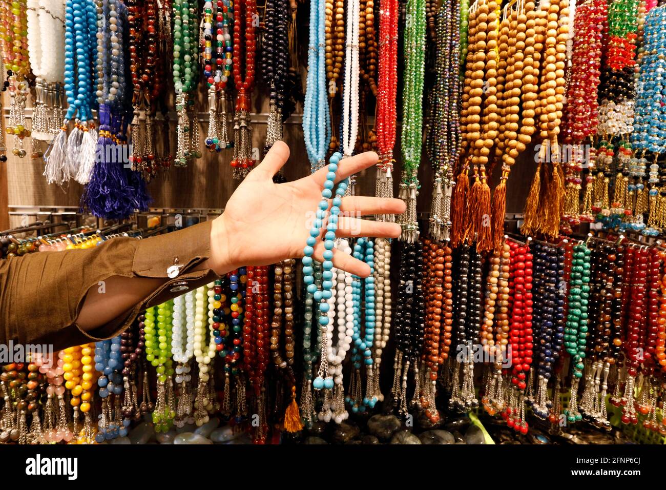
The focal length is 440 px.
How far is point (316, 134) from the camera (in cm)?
49.4
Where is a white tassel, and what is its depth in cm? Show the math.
Location: (57, 159)
Endpoints: (53, 183), (63, 124)
Span in the image = sqrt((63 - 53)^2 + (183 - 124)^2) = 60 px
Actual span ≈ 6.7 cm
Distance from the camera = focal length * actual span / span in the image = 440 * 6.7 / 60 = 49.1 cm
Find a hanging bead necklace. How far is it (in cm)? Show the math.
Location: (327, 266)
Endpoints: (319, 388), (333, 155)
Span in the image = sqrt((333 - 319)^2 + (388 - 155)^2) = 233 px
Actual span ≈ 20.9 cm
Distance from the camera = focal length * actual span / span in the image = 440 * 20.9 / 233 = 39.5 cm
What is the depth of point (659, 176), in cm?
53.1
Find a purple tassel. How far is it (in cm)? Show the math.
Location: (110, 179)
Endpoints: (102, 104), (113, 219)
Span in the image = sqrt((113 - 102)^2 + (219 - 104)^2) = 116 px
Actual span ≈ 13.1 cm
Distance from the camera = focal length * actual span / span in the image = 440 * 13.1 / 116 = 49.7 cm
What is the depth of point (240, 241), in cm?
38.2
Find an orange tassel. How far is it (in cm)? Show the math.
Location: (459, 205)
Endpoints: (454, 247), (465, 160)
Span in the image = sqrt((465 - 454)^2 + (247 - 160)^2) = 88 px
Actual span ≈ 10.3 cm
Distance from the camera = focal length * actual span / span in the image = 440 * 10.3 / 88 = 51.5 cm
